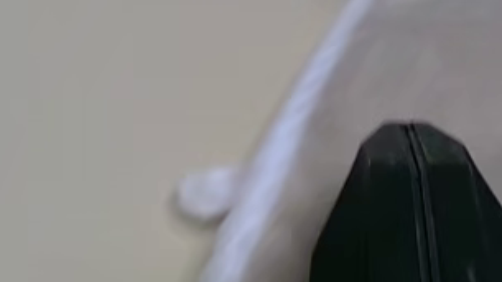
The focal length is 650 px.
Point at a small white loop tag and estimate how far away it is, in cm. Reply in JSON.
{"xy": [208, 195], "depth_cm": 19.4}
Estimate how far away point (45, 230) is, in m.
0.182
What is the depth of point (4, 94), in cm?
21.7
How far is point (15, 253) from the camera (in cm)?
17.7
